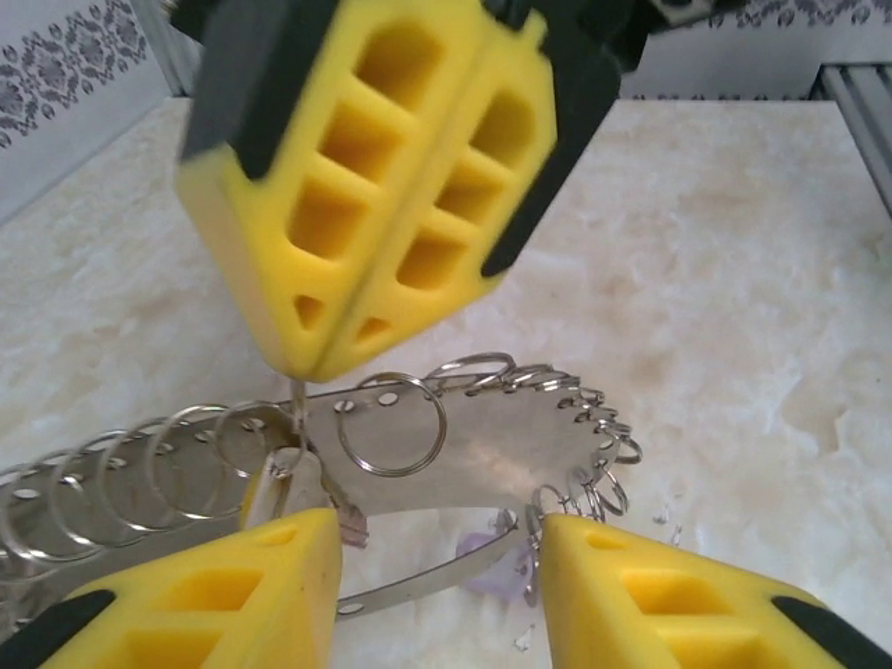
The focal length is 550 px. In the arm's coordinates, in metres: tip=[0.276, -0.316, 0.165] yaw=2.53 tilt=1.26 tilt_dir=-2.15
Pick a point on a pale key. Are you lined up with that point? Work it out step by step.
Pale key: at (286, 488)
Spot straight below the gripper: below the image
Error right in the image ≈ -0.034 m
Error up in the image ≈ 0.018 m
Image right, in the arm's axes = (cos(yaw), sin(yaw)) = (cos(2.53), sin(2.53)) = (-0.819, 0.574)
Image up, in the arm's axes = (-sin(yaw), cos(yaw)) = (-0.574, -0.819)
Move = error right * image right + error up * image up = -0.034 * (-0.819, 0.574) + 0.018 * (-0.574, -0.819) = (0.018, -0.034) m
Goal = tip + move = (0.276, -0.316) + (0.018, -0.034) = (0.294, -0.350) m
Length of the move = sqrt(0.018^2 + (-0.034)^2) = 0.038 m
Lined up (within 0.02 m)? 0.038 >= 0.02, so no
